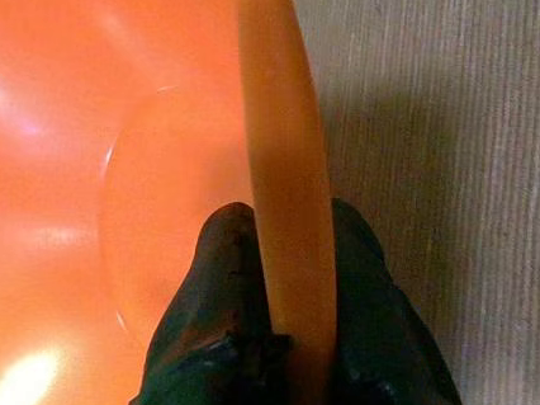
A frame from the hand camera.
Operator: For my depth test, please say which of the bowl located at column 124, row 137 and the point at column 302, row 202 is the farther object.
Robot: bowl located at column 124, row 137
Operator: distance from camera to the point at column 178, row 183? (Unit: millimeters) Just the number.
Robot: 159
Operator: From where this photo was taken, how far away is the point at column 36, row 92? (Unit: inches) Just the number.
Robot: 7.3
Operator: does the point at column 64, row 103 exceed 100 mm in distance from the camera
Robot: Yes.
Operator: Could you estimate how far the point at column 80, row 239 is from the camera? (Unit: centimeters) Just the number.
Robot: 19.6
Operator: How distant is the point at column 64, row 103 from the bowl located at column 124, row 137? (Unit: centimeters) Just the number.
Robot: 2.8
